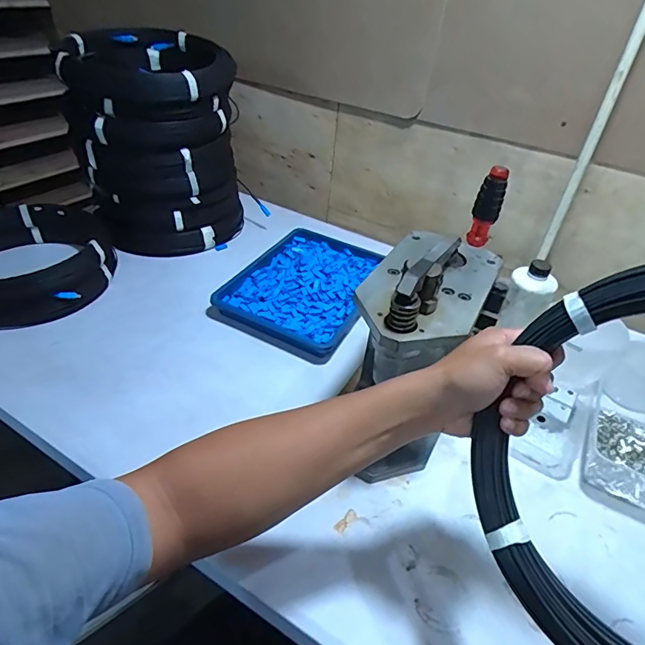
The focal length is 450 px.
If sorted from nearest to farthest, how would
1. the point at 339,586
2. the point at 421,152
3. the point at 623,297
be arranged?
the point at 623,297 < the point at 339,586 < the point at 421,152

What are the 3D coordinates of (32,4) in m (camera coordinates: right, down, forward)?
(-0.695, -0.761, 1.072)

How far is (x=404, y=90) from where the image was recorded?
3.056 feet

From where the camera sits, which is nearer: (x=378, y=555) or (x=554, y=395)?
(x=378, y=555)

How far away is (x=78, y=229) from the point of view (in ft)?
2.87

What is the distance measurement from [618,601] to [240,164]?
1.19m

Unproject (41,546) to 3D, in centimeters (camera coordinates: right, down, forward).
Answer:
(-16.2, 12.9, 25.7)

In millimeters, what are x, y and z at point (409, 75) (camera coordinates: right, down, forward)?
(177, -500, 908)

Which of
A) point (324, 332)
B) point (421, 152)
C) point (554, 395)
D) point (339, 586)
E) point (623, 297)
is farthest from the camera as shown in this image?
point (421, 152)

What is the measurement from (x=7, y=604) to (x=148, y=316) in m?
0.57

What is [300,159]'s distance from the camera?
116.9cm

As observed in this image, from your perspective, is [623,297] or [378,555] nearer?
[623,297]

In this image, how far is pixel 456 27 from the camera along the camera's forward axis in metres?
0.83

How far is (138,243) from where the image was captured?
2.964ft

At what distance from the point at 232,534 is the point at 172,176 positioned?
64.9 centimetres

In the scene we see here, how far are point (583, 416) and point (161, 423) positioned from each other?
0.61 m

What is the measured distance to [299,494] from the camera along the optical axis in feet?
1.23

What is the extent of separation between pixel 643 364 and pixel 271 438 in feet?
2.12

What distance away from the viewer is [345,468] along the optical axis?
37.8 centimetres

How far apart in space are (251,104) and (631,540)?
109.8cm

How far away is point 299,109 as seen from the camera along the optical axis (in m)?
1.08

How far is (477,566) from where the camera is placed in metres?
0.50

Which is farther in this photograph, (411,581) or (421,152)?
(421,152)
